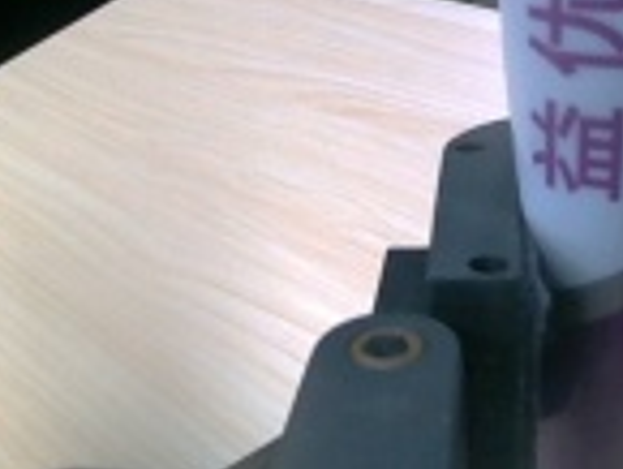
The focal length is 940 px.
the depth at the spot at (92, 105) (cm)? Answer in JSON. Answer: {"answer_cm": 58.3}
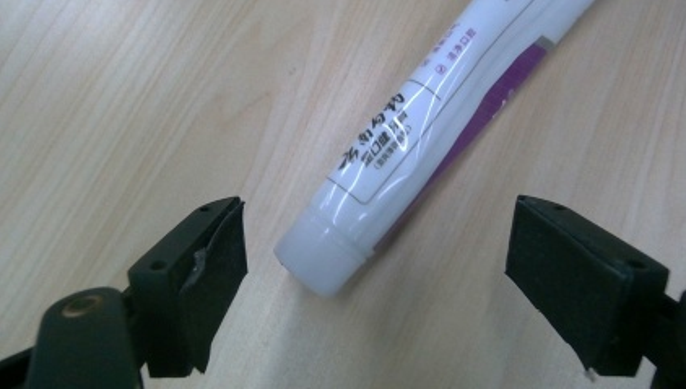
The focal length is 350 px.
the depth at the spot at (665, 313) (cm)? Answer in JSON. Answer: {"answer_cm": 6.3}
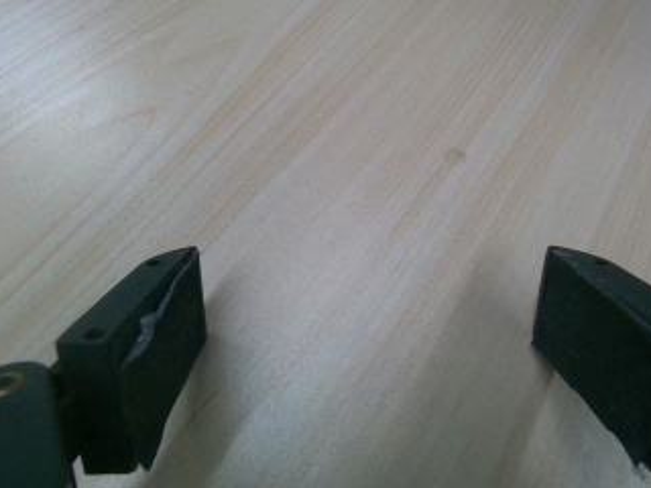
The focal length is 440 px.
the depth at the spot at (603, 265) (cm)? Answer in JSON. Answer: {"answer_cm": 8.1}
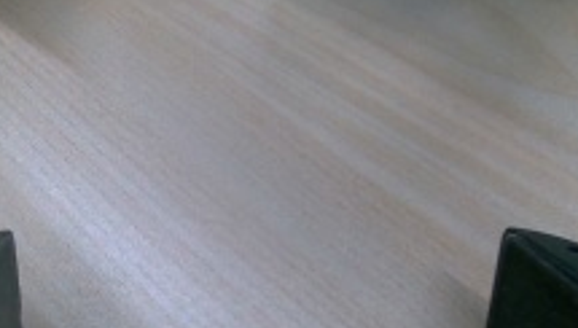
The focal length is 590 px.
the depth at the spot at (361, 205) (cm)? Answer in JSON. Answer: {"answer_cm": 12.0}
